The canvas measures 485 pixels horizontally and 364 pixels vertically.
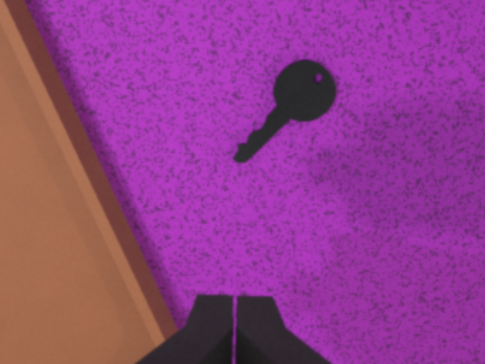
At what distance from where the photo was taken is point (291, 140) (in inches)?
10.46

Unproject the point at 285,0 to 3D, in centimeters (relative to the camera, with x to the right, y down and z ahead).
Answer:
(1.8, -7.5, 24.7)

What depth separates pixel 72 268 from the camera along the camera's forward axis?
283 mm

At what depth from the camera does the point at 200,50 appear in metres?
0.253

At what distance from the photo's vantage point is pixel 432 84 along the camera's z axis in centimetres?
25.7

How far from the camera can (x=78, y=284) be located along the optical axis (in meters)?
0.286

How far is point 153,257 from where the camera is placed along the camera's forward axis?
0.284m

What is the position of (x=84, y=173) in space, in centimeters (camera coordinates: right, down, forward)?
(-6.6, -0.4, 24.9)

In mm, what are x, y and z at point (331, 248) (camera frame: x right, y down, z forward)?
(40, 30, 282)

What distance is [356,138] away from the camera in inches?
10.44

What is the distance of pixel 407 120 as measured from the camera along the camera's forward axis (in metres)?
0.263

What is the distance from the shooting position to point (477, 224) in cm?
27.7
